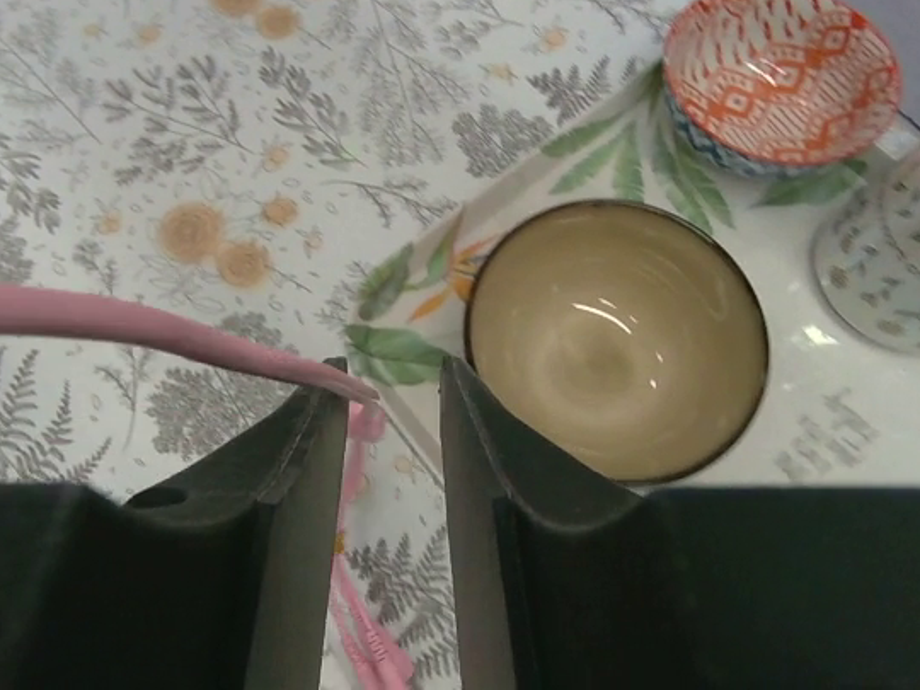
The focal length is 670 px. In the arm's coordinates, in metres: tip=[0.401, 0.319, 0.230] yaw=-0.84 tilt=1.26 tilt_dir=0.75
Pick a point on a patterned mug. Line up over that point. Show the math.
Patterned mug: pixel (878, 254)
Spot straight below the gripper: (423, 481)
Offset right in the picture ≈ 0.214 m
Offset up in the picture ≈ 0.092 m
Picture right, in the arm's axes = (cos(yaw), sin(yaw)) = (cos(-0.84), sin(-0.84)) = (0.667, -0.745)
Picture up, in the arm's axes = (-sin(yaw), cos(yaw)) = (0.745, 0.667)
Move = offset right × picture right + offset up × picture up = 0.214 × (0.667, -0.745) + 0.092 × (0.745, 0.667) = (0.211, -0.098) m
New position = tip + move = (0.401, 0.319) + (0.211, -0.098) = (0.612, 0.221) m
Distance to move = √(0.211² + (-0.098)²) = 0.233 m
Already lined up (within 0.02 m)? 0.233 ≥ 0.02, so no
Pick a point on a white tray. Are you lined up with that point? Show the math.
White tray: pixel (851, 413)
Spot straight below the gripper: (423, 481)
Offset right in the picture ≈ 0.216 m
Offset up in the picture ≈ 0.029 m
Picture right, in the arm's axes = (cos(yaw), sin(yaw)) = (cos(-0.84), sin(-0.84)) = (0.667, -0.745)
Picture up, in the arm's axes = (-sin(yaw), cos(yaw)) = (0.745, 0.667)
Move = offset right × picture right + offset up × picture up = 0.216 × (0.667, -0.745) + 0.029 × (0.745, 0.667) = (0.166, -0.142) m
New position = tip + move = (0.401, 0.319) + (0.166, -0.142) = (0.567, 0.177) m
Distance to move = √(0.166² + (-0.142)²) = 0.218 m
Lined up (within 0.02 m)? 0.218 ≥ 0.02, so no
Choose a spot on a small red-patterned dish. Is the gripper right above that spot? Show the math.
Small red-patterned dish: pixel (782, 80)
Spot straight below the gripper: (423, 481)
Offset right in the picture ≈ 0.215 m
Offset up in the picture ≈ 0.221 m
Picture right, in the arm's axes = (cos(yaw), sin(yaw)) = (cos(-0.84), sin(-0.84)) = (0.667, -0.745)
Picture up, in the arm's axes = (-sin(yaw), cos(yaw)) = (0.745, 0.667)
Move = offset right × picture right + offset up × picture up = 0.215 × (0.667, -0.745) + 0.221 × (0.745, 0.667) = (0.308, -0.013) m
New position = tip + move = (0.401, 0.319) + (0.308, -0.013) = (0.709, 0.306) m
Distance to move = √(0.308² + (-0.013)²) = 0.308 m
Lined up (within 0.02 m)? 0.308 ≥ 0.02, so no
